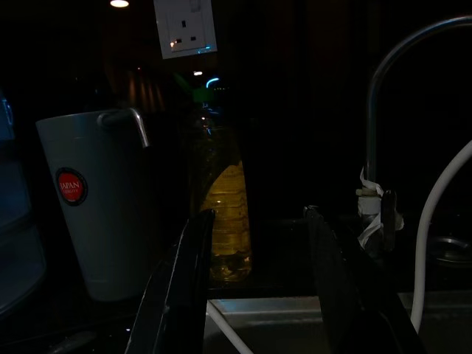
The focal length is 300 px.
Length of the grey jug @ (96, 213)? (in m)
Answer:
0.235
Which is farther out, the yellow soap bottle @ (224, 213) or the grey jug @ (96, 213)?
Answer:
yellow soap bottle
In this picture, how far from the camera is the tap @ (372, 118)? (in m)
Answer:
0.364
